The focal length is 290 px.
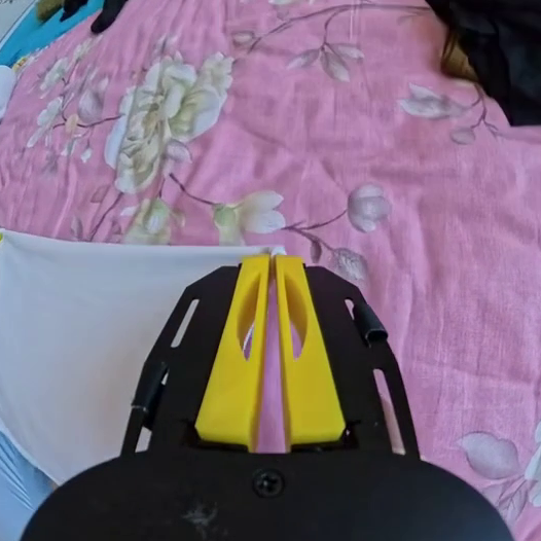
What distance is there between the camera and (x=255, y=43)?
216mm

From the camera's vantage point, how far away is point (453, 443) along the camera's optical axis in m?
0.123

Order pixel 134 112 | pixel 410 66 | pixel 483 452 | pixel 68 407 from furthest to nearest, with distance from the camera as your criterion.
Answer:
pixel 134 112
pixel 68 407
pixel 410 66
pixel 483 452

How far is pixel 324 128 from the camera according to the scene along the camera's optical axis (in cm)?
18.3

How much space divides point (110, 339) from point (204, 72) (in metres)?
0.249

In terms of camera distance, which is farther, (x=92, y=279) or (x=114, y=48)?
(x=114, y=48)

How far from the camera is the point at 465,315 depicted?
135 millimetres

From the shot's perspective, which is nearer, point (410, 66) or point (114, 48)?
point (410, 66)

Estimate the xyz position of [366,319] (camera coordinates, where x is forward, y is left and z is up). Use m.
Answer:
(0.085, -0.029, -0.015)

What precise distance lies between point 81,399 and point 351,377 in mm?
239

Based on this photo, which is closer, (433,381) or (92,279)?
(433,381)

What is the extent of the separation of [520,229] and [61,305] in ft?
1.177

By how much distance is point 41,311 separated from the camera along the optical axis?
233mm

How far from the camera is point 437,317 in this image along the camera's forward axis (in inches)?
5.50

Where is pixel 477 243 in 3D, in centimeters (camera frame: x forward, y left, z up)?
(13.9, -11.8, 1.5)

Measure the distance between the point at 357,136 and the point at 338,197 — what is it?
4.9 centimetres

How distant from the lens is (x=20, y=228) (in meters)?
0.279

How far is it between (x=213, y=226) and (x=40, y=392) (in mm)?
245

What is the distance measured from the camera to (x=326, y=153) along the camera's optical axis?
179 millimetres

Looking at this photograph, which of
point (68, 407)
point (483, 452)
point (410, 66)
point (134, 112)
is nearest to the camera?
point (483, 452)

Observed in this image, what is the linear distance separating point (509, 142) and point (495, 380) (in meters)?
0.152

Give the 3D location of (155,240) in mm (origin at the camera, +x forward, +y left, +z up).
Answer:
(202, 85, 22)

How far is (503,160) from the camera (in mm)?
141
